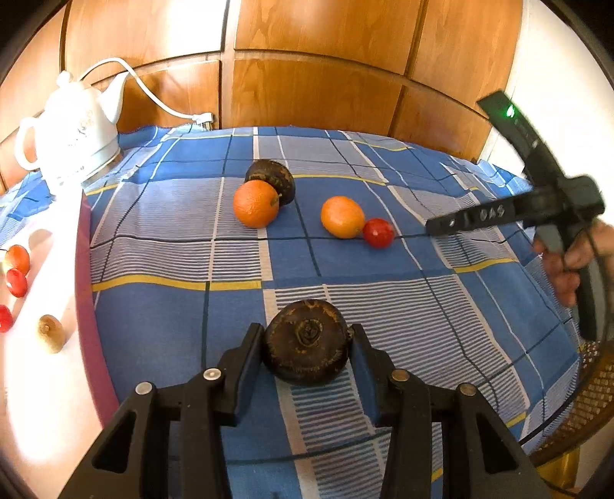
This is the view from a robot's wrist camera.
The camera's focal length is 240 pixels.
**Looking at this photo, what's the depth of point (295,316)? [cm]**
approx. 10.9 centimeters

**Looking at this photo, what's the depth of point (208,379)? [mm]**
approx. 69 millimeters

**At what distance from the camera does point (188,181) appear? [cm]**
approx. 23.1 centimeters

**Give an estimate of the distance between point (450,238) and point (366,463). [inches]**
approx. 9.5 inches

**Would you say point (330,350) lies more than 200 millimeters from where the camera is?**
no

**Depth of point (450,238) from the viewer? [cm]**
approx. 23.2 centimeters

